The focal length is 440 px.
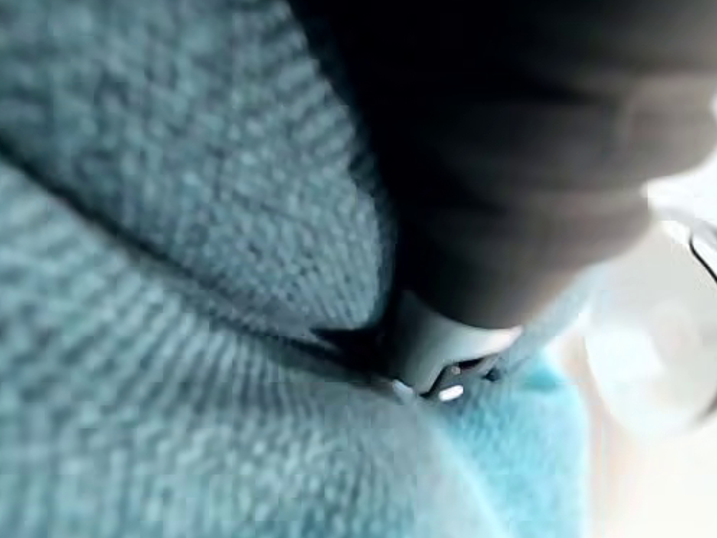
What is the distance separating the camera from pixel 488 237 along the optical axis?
2.62 inches

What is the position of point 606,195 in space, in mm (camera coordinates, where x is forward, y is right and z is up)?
(64, 35, 10)

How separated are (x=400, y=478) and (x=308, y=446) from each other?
0.060 ft

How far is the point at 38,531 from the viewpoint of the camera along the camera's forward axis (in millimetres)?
42

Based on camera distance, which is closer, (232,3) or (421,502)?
(232,3)

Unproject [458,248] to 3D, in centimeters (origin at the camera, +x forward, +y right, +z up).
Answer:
(6.9, 1.5, 0.3)

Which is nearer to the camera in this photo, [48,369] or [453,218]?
[48,369]

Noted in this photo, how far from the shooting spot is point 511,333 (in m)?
0.081

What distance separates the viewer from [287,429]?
6.3cm

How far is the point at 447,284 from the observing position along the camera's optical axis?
0.073 metres

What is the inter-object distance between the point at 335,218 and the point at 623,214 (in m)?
0.043

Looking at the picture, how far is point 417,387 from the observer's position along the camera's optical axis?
0.088m

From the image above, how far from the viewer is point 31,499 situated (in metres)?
0.042

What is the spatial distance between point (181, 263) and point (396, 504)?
50 millimetres

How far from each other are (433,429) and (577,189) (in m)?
0.050

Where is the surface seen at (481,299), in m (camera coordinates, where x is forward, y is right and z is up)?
(0.074, 0.020, -0.005)

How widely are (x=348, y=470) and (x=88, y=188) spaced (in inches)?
2.10

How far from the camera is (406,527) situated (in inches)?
2.70

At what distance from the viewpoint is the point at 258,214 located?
60 mm

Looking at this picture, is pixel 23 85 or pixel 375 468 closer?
pixel 23 85
